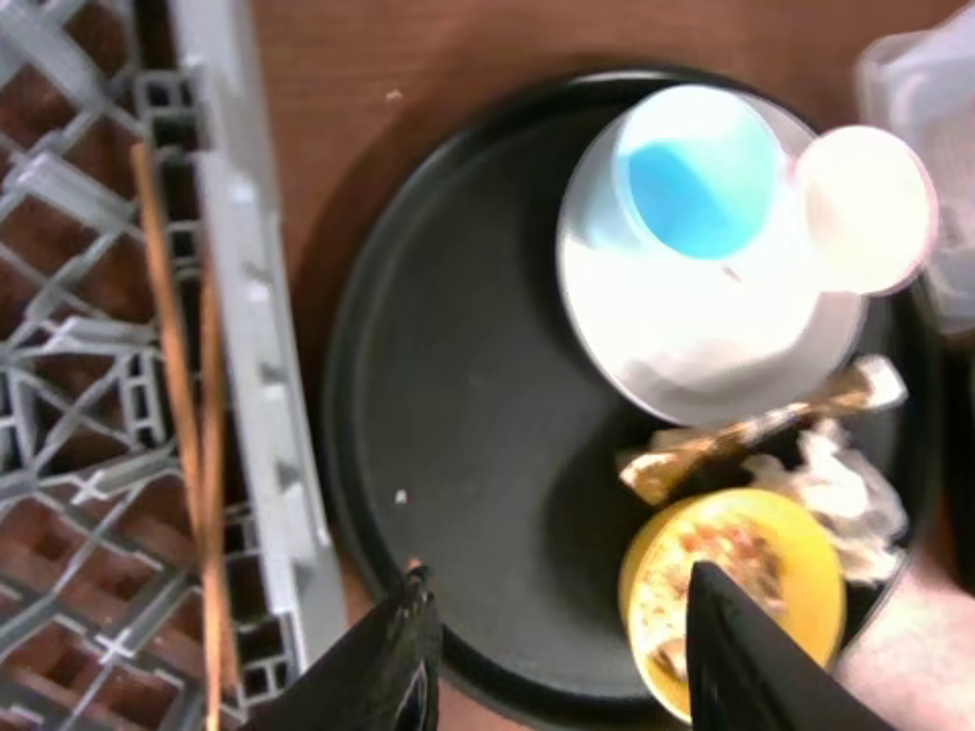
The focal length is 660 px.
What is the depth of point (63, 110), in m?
0.287
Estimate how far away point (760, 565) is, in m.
0.373
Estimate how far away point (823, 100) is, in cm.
41.1
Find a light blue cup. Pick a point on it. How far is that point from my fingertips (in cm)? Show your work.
Where the fingertips would meet: pixel (561, 600), depth ≈ 9.5 cm
Light blue cup: pixel (681, 163), depth ≈ 33.4 cm
Forward = object depth - fingertip depth = 33.4 - 9.5 = 23.9 cm
Right of the fingertips ≈ 5.8 cm
Down from the fingertips ≈ -13.7 cm
Total distance = √(forward² + right² + down²) = √(23.9² + 5.8² + (-13.7)²) = 28.2 cm
